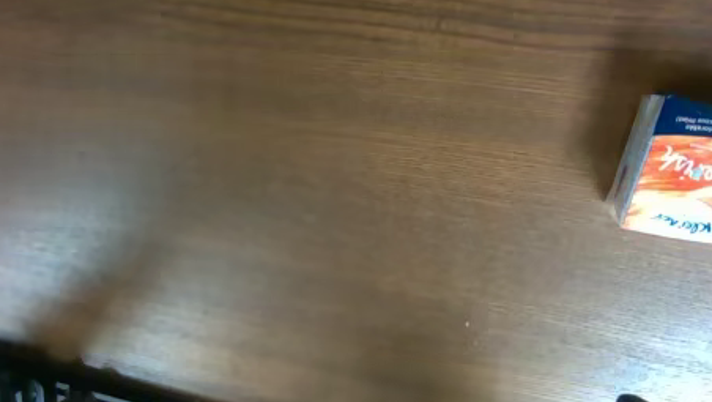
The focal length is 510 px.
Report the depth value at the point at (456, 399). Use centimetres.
38.5

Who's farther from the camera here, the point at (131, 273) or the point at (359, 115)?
point at (131, 273)

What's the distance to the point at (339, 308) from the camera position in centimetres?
39.9

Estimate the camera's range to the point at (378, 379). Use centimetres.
40.0

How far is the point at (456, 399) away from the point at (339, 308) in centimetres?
11.4

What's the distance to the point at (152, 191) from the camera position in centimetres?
42.8

